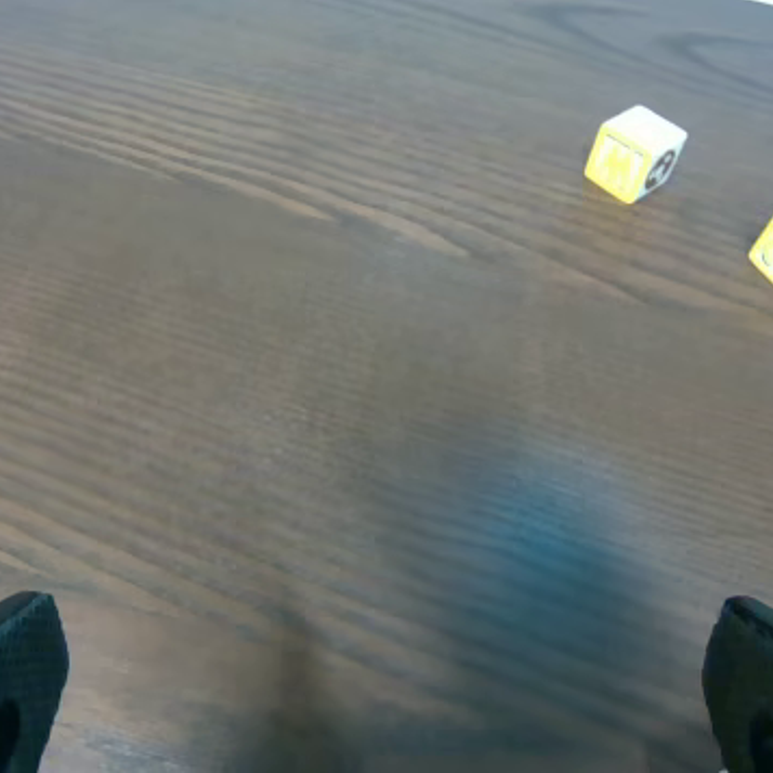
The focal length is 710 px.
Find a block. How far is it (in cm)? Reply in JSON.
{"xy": [631, 163], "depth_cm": 32.8}
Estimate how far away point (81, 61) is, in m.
0.367
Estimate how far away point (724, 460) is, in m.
0.255
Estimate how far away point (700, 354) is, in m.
0.286
